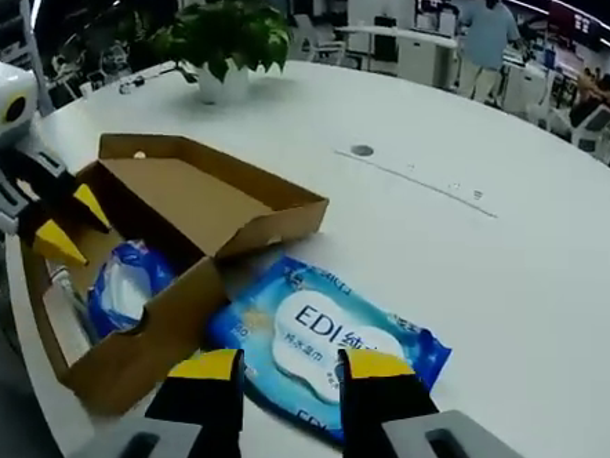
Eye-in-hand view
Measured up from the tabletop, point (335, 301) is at 0.036 meters.
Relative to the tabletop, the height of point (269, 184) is 0.038 meters.
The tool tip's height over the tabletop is 0.117 meters.
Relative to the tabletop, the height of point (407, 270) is 0.000 meters.
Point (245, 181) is 0.030 meters above the tabletop.
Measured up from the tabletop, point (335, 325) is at 0.035 meters.
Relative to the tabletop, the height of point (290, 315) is 0.037 meters.
